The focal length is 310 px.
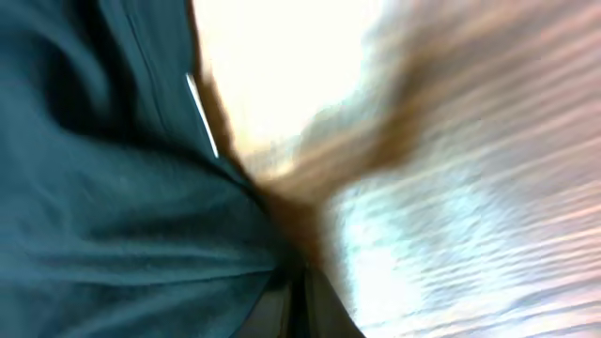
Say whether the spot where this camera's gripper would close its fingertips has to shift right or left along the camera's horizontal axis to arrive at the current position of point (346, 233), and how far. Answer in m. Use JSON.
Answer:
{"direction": "right", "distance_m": 0.019}

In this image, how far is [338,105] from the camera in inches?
3.98

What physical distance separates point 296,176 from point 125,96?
0.245 feet

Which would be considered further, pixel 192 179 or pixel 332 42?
pixel 192 179

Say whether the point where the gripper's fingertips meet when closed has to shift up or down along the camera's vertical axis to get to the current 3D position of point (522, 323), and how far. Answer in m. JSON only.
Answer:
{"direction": "down", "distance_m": 0.026}

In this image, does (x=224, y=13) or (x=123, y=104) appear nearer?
(x=224, y=13)

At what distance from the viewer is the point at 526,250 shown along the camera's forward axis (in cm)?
10.6

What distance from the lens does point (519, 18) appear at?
3.18 inches

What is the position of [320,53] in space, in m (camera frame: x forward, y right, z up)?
(0.096, 0.007, 0.036)

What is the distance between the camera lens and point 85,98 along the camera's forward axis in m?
0.12

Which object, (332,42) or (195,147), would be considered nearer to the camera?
(332,42)

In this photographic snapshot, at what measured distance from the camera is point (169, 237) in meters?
0.13

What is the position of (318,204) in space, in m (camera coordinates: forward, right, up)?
(0.117, 0.008, -0.014)

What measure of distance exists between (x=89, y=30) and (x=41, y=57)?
0.074 ft

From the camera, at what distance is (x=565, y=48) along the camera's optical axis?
0.08 metres

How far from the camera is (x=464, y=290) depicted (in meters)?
0.12

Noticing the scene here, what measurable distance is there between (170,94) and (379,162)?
0.08m

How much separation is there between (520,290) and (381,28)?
0.354 ft

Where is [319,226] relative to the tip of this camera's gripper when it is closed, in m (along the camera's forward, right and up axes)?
(0.027, 0.009, 0.011)

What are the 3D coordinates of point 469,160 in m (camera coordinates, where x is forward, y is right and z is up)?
(0.098, 0.056, 0.002)

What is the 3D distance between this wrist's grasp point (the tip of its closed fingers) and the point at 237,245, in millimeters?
36

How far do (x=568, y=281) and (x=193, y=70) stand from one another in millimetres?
154

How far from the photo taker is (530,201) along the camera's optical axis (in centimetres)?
9.9

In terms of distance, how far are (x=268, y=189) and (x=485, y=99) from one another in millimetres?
79

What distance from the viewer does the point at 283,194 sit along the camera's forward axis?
0.12 metres
